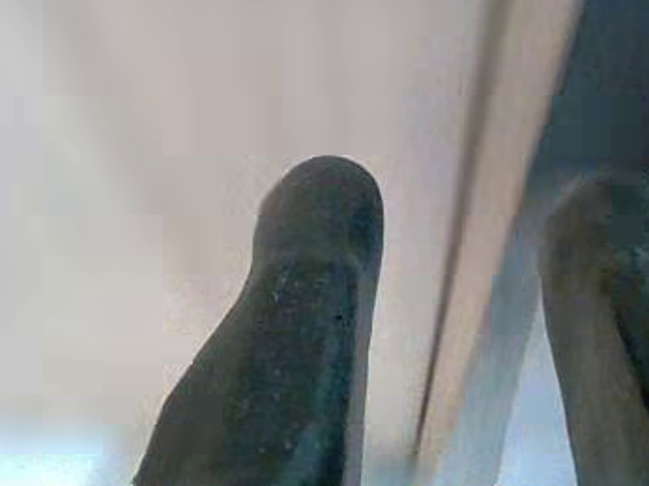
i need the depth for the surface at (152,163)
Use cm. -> Approximately 23.4 cm.
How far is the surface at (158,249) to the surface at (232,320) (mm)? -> Somewhere around 225 mm.
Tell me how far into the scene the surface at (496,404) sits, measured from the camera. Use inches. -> Looks like 26.9 in.
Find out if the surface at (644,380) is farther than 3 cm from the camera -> Yes
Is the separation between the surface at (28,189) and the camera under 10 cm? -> No
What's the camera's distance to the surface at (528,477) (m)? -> About 0.655 m.
